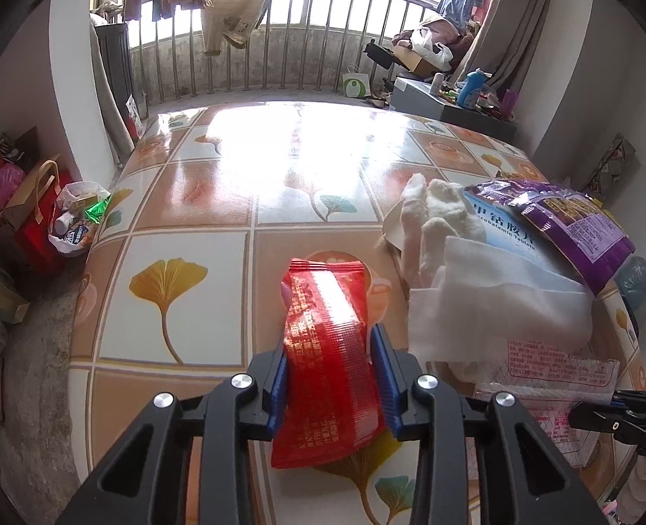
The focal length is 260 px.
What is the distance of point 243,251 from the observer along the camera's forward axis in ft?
0.51

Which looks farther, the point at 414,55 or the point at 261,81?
the point at 261,81

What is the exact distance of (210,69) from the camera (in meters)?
1.45

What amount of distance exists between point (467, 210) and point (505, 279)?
50 millimetres

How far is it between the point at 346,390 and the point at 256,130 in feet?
0.90

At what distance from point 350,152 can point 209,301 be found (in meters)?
0.20

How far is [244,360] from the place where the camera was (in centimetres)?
11.5

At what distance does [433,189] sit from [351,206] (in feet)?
0.22

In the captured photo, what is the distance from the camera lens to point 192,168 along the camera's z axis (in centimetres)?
20.7

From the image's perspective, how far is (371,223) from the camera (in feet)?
0.61

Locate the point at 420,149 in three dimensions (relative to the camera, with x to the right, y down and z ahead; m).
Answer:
(0.117, -0.138, 0.280)

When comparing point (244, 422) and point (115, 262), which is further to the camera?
point (115, 262)

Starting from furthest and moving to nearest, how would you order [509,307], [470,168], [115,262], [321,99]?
[321,99], [470,168], [115,262], [509,307]

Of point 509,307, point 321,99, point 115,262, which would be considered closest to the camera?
point 509,307

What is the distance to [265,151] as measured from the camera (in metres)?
0.23

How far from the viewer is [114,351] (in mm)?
102

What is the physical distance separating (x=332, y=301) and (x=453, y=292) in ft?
0.18

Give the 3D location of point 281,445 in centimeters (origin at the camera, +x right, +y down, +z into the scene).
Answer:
(-1.7, 7.0, 8.2)

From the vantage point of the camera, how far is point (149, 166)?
0.21m

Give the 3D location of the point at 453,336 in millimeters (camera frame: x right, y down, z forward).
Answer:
(61, 35, 110)

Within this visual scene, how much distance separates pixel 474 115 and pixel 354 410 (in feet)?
3.63

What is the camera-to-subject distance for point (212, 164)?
212 mm

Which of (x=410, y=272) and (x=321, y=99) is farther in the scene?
(x=321, y=99)
